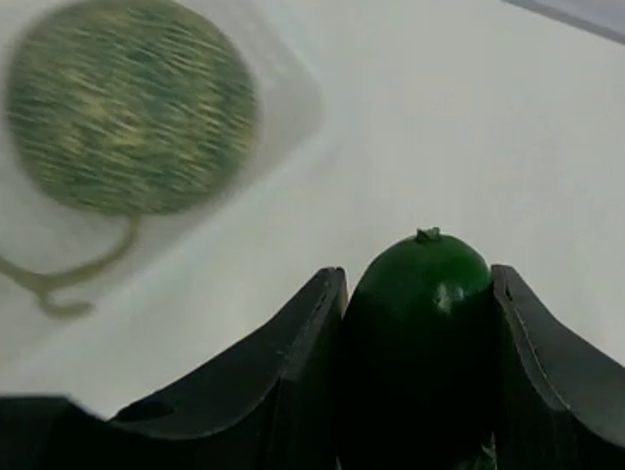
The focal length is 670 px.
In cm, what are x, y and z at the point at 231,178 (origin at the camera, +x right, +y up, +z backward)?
(-4.0, 2.9, -35.0)

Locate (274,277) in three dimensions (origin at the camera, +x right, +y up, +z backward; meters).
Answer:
(-0.024, -0.027, -0.446)

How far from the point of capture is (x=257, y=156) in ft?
1.227

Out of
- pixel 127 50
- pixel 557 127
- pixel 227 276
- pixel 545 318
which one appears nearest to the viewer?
pixel 545 318

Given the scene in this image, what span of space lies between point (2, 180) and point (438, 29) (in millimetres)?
389

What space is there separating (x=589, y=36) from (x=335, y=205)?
0.431 m

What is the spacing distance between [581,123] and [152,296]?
1.529 feet

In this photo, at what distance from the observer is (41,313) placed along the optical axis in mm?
376

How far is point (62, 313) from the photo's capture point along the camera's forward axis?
382 millimetres

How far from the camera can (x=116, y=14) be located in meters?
0.315

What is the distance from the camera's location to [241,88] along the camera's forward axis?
344mm

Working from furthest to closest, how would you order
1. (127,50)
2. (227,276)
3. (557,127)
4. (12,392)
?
1. (557,127)
2. (227,276)
3. (12,392)
4. (127,50)

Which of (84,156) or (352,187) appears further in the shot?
(352,187)

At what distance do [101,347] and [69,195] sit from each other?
0.317 feet

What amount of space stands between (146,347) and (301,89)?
6.72 inches

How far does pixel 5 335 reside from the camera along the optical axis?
0.366 meters

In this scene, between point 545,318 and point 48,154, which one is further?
point 48,154

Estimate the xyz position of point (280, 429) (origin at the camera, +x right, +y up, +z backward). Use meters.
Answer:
(-0.003, -0.023, -0.082)

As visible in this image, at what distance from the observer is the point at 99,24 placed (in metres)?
0.311

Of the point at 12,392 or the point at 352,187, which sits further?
the point at 352,187

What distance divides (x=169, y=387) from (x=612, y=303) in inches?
22.77

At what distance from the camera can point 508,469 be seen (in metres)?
0.110

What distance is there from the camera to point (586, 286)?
576 millimetres
